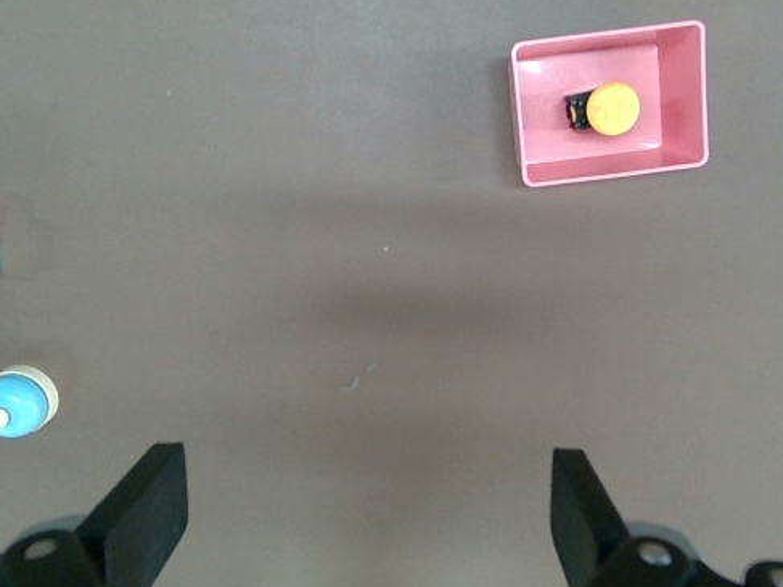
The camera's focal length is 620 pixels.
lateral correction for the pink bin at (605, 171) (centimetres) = 16.4 right
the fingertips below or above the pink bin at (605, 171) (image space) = below
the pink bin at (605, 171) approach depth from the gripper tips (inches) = 13.3
